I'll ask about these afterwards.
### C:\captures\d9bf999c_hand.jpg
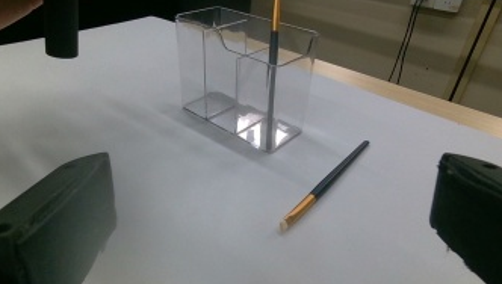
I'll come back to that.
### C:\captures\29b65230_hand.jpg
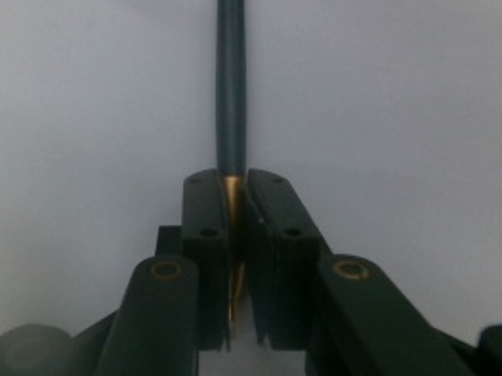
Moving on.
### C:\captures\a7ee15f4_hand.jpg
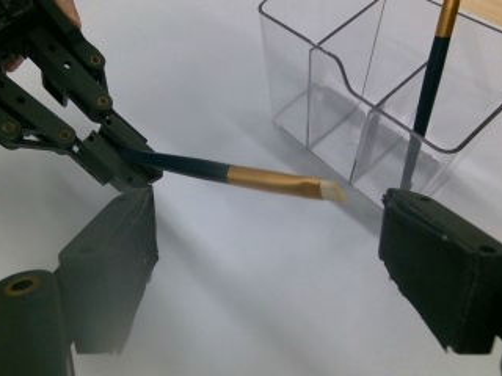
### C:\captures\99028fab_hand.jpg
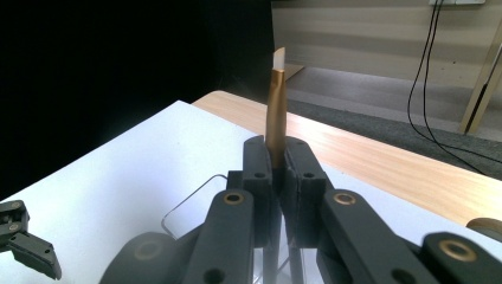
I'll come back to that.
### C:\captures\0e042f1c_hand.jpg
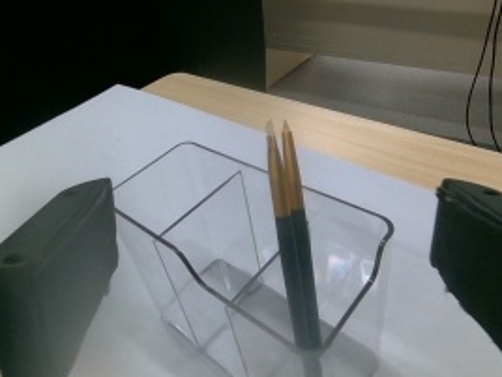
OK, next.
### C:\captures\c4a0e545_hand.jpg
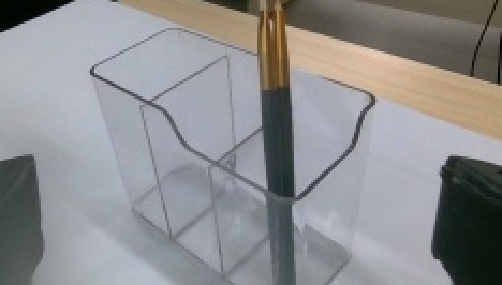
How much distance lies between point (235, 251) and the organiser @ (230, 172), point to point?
0.051 metres
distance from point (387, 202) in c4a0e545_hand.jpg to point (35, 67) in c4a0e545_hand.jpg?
0.353 metres
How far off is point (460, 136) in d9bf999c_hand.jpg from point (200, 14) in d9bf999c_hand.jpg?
0.298 metres
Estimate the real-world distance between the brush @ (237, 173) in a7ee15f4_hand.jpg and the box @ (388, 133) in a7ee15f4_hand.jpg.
0.091 metres
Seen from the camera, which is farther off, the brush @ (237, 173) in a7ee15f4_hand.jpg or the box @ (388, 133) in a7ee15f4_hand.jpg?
The box
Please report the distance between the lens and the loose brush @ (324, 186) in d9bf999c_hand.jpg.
0.263 metres
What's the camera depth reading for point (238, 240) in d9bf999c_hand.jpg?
0.221 metres
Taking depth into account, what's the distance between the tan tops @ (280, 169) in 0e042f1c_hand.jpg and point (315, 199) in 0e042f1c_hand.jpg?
0.025 metres
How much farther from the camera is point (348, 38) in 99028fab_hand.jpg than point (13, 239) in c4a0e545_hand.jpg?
1.235 metres
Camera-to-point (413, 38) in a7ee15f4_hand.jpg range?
0.198 metres
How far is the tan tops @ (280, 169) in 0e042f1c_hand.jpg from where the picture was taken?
0.173 metres
